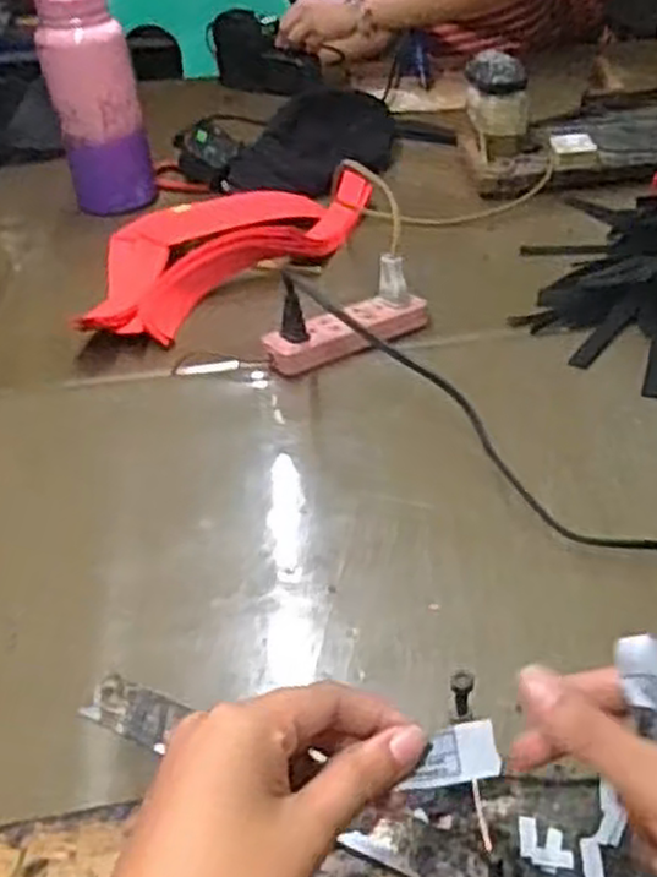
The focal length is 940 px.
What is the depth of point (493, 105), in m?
1.042
